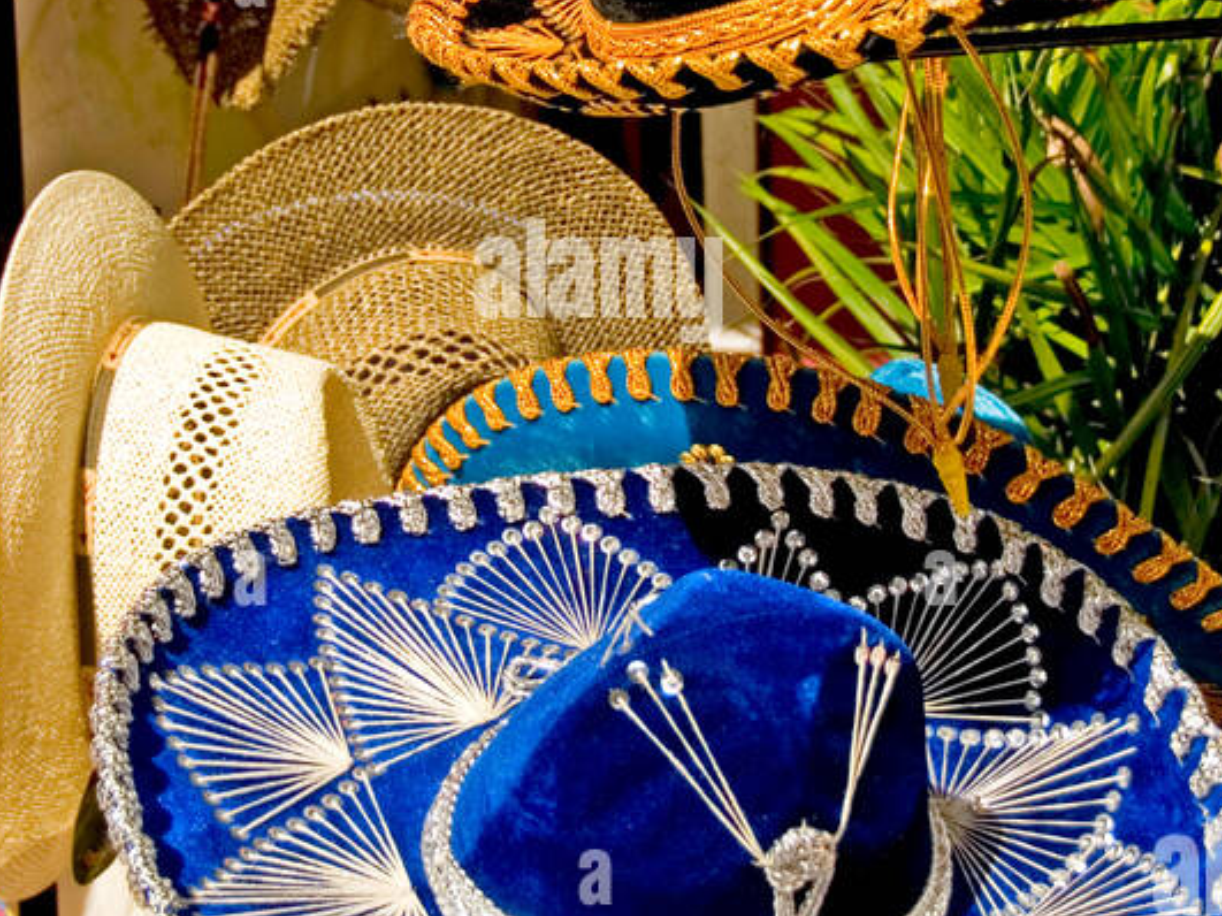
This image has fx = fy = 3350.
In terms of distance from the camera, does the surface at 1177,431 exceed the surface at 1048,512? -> yes
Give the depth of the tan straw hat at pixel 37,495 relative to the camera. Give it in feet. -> 5.1 ft
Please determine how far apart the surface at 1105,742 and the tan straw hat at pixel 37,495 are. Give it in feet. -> 1.7 ft
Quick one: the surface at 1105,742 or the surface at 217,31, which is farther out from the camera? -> the surface at 217,31
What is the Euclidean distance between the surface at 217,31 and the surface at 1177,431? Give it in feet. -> 2.0 ft
